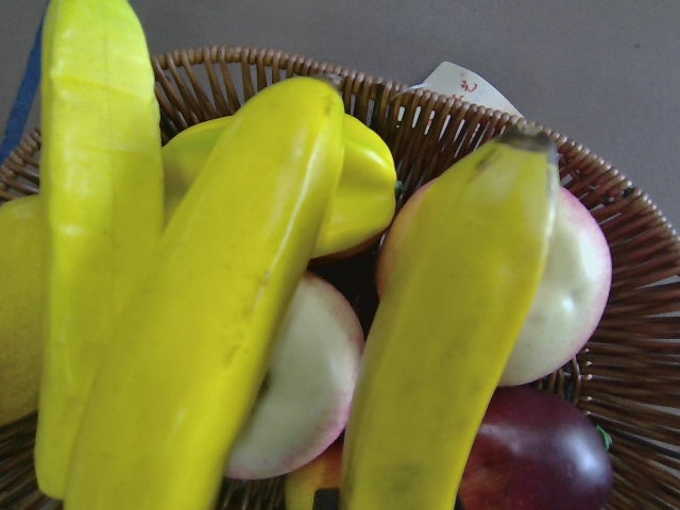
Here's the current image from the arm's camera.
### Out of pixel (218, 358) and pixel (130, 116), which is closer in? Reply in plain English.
Pixel (218, 358) is nearer the lens.

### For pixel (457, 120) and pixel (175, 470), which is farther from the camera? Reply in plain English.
Pixel (457, 120), I'd say.

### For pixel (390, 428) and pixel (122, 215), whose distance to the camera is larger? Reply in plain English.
My answer is pixel (122, 215).

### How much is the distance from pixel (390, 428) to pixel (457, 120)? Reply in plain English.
5.2 in

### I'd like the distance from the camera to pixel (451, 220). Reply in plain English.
Somewhere near 4.2 in.

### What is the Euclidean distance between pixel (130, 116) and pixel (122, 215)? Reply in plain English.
Roughly 1.3 in in a straight line.

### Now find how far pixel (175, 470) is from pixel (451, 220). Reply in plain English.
~3.4 in

